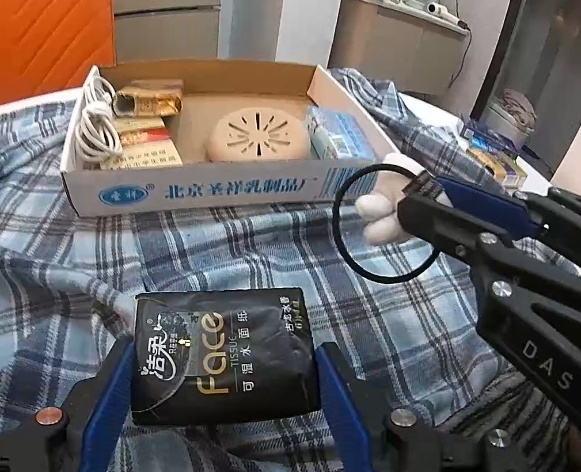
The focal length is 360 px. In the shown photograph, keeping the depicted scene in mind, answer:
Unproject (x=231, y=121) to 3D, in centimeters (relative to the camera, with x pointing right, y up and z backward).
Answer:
(-4.5, 9.4, -27.4)

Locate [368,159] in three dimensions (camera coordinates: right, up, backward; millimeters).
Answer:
(57, 54, -244)

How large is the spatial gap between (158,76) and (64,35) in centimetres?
29.5

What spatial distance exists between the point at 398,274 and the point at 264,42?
4.067ft

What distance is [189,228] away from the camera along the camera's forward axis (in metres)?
0.205

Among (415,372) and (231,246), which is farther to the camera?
(231,246)

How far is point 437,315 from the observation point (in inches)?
8.25

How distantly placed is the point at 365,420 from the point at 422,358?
0.123m

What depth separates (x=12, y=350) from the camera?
131 millimetres

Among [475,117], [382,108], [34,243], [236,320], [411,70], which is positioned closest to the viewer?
[236,320]

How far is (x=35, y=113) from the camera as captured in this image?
10.81 inches

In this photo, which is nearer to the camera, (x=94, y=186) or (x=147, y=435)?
(x=147, y=435)

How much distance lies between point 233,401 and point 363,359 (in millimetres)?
96

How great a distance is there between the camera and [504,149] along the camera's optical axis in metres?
0.434

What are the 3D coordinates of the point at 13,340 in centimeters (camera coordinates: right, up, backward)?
(-14.0, -5.4, -13.5)

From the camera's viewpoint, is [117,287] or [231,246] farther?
[231,246]

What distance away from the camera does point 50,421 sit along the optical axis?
5.9cm

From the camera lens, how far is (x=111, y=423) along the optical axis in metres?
0.075

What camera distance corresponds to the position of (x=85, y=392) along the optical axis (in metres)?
0.074

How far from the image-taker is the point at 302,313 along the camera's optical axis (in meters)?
0.124

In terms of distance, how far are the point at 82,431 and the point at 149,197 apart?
168 mm

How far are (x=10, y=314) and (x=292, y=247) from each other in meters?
0.174

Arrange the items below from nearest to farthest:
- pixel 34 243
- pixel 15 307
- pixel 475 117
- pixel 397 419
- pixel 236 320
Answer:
pixel 397 419 < pixel 236 320 < pixel 15 307 < pixel 34 243 < pixel 475 117
